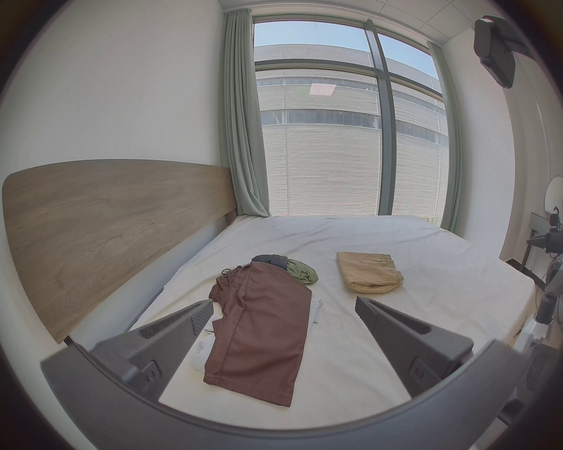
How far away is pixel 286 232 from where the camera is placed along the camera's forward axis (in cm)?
101.5

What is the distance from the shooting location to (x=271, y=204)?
1546mm

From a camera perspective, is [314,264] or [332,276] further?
[314,264]

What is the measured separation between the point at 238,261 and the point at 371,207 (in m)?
1.586

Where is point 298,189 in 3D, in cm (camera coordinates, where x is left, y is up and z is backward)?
(-17.9, 36.1, -152.0)

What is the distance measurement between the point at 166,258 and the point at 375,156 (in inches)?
77.89

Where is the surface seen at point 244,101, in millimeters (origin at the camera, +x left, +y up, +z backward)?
(330, 1115, -1111)

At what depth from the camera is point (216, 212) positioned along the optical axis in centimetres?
105.1

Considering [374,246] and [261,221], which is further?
[261,221]

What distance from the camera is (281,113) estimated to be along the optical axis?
1308 mm

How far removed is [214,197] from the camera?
3.404 feet

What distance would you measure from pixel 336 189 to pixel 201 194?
127.7cm

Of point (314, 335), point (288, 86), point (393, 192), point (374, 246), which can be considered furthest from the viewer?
point (393, 192)

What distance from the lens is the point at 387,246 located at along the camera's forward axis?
2.477 feet

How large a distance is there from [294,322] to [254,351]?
4.94 inches

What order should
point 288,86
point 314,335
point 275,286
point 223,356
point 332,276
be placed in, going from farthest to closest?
1. point 288,86
2. point 332,276
3. point 275,286
4. point 314,335
5. point 223,356

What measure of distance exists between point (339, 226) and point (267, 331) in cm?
96.8

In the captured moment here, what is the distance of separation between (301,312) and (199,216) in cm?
76.5

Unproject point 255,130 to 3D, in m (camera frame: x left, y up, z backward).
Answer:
(0.229, 0.843, -1.201)

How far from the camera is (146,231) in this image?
453mm

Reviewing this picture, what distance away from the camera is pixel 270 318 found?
0.346 m

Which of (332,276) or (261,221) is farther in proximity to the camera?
(261,221)

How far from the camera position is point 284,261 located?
60.0cm
